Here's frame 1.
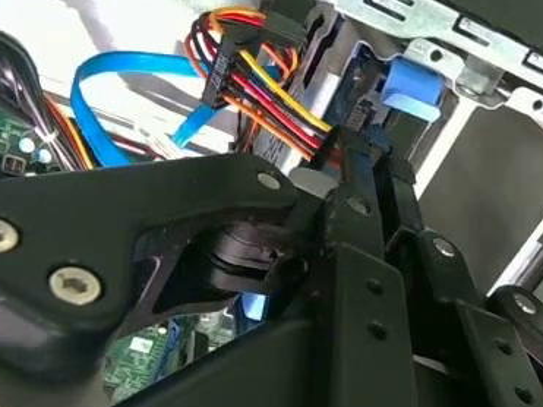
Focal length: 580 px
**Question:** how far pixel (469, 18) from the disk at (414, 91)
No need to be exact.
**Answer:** Around 1 inch.

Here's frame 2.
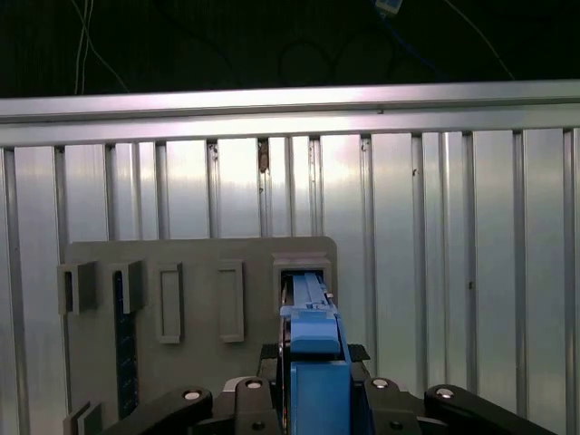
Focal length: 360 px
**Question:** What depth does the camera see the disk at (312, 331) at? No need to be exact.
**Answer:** Around 5 inches.

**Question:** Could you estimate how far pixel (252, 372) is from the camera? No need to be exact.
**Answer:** Around 11 inches.

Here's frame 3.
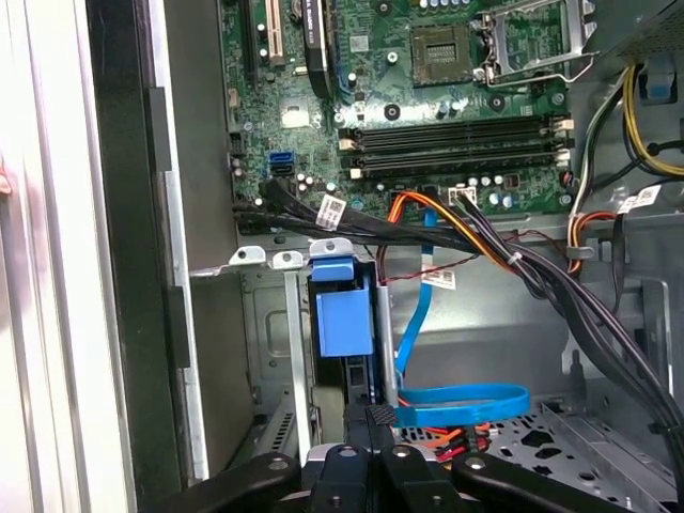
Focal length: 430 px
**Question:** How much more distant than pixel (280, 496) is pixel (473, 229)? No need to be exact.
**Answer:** Around 6 inches.

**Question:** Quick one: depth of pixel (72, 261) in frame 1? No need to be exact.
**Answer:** Around 3 inches.

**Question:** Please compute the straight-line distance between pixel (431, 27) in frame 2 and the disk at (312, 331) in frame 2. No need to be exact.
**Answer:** Around 47 inches.

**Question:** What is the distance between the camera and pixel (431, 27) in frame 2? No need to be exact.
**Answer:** Around 42 inches.

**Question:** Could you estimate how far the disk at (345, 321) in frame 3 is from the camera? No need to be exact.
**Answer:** Around 7 inches.

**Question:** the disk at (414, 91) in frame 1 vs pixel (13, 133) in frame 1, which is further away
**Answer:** Pixel (13, 133) in frame 1.

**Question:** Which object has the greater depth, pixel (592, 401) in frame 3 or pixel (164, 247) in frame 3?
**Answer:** Pixel (592, 401) in frame 3.

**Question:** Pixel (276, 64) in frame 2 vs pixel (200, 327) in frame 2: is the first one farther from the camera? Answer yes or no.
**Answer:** Yes.

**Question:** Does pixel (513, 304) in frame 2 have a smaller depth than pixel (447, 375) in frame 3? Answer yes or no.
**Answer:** Yes.

